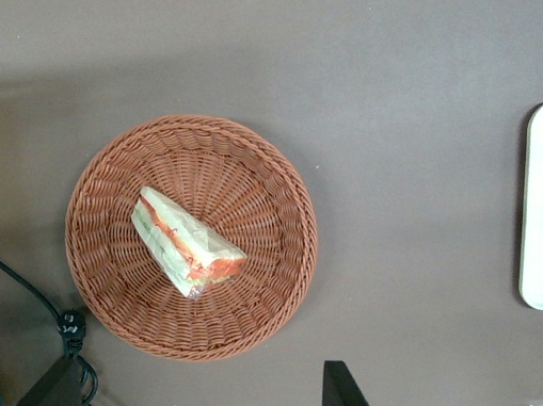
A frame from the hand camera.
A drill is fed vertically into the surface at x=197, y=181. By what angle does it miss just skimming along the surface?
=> 86 degrees
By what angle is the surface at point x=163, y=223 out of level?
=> 45 degrees
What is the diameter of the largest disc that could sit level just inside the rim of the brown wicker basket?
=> 273mm
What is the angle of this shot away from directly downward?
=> 9 degrees
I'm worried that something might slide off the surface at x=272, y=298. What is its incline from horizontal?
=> 59 degrees
